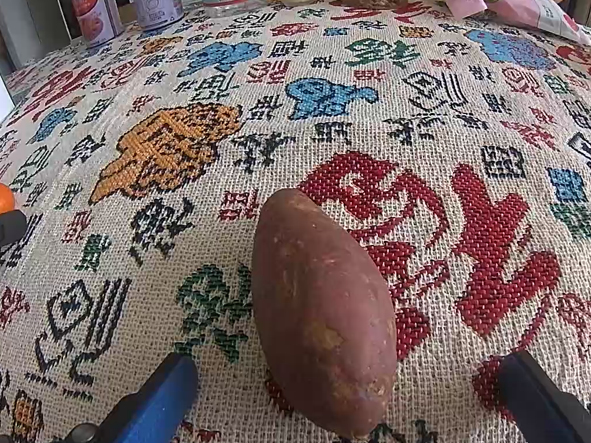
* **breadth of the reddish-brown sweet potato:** 3.7 cm.
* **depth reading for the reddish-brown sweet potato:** 8.5 cm.
